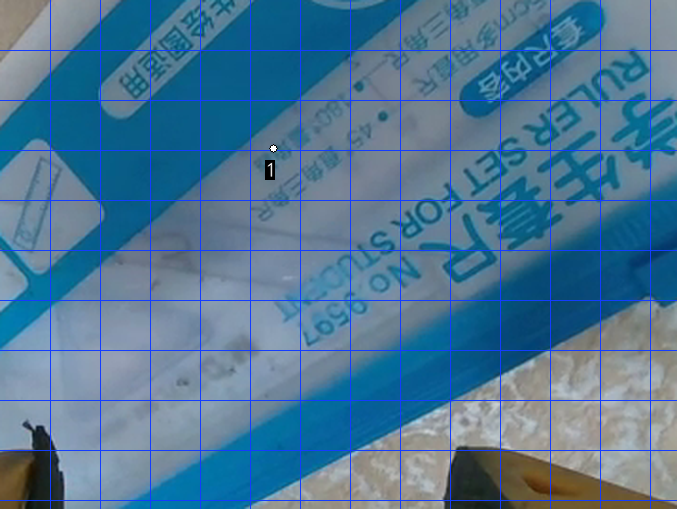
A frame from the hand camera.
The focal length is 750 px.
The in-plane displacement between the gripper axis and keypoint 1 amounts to 0 centimetres right and 3 centimetres up.
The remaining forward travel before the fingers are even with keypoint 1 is 3 centimetres.
